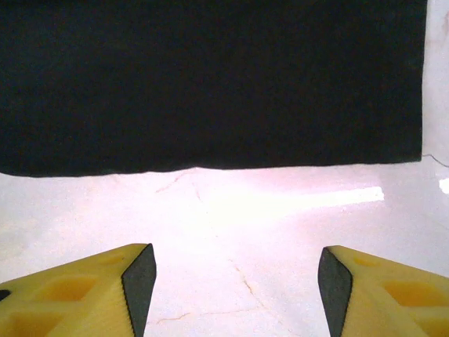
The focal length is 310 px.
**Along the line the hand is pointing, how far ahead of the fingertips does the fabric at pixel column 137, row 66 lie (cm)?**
approx. 14 centimetres

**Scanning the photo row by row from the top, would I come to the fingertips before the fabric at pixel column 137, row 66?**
no

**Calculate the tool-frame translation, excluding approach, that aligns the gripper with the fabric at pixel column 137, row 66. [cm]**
7 centimetres left; 3 centimetres up

